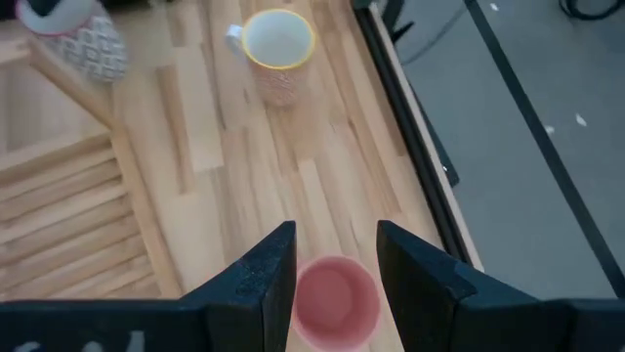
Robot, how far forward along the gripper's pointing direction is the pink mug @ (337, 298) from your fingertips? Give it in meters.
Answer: approximately 0.212 m
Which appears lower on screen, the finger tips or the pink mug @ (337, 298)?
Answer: the pink mug @ (337, 298)
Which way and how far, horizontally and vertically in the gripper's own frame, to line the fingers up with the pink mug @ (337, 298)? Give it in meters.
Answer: 0.021 m to the right and 0.216 m down
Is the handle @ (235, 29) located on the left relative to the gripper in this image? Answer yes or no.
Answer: yes
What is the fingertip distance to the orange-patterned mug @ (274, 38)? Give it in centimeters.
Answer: approximately 37.6 cm
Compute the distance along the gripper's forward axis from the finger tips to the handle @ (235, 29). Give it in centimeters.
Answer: approximately 32.7 cm
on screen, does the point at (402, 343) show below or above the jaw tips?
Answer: below
